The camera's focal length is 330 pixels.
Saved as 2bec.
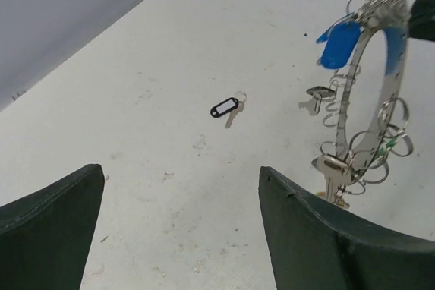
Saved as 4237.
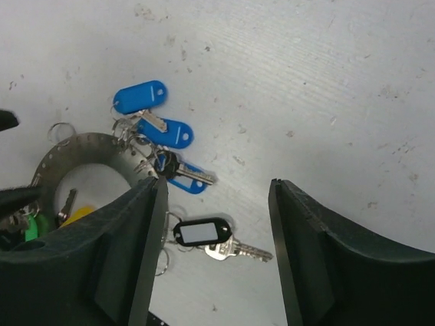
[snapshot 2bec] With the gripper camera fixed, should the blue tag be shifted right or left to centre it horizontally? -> left
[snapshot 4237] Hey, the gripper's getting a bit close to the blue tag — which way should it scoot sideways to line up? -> left
